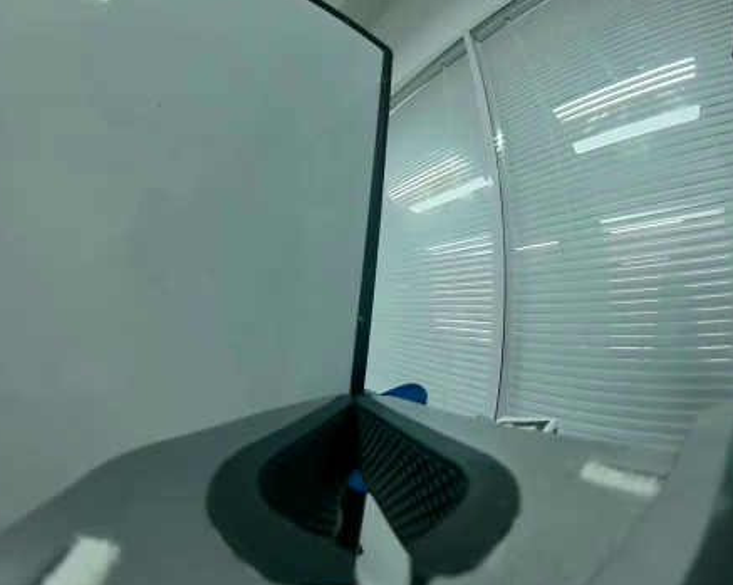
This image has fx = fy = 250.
Tell me the distance between the camera and the surface at [289, 247]. Approximately 262 millimeters.
Tell me the distance between the camera and the surface at [556, 361]. Approximately 529 millimeters.
Tell me the distance between the camera and the surface at [561, 401]. Approximately 502 millimeters.
Tell me the distance between the camera and the surface at [304, 118]. Approximately 259 millimeters.
Tell me the distance between the camera and the surface at [556, 366]. Approximately 527 millimeters.
Tell me the distance between the camera and the surface at [557, 195]. Approximately 542 millimeters.
What depth does the camera see the surface at [324, 176] at? Approximately 280 millimeters.
Measure the straight-line distance from the surface at [324, 176] to the surface at [304, 118]. Approximately 80 millimeters.
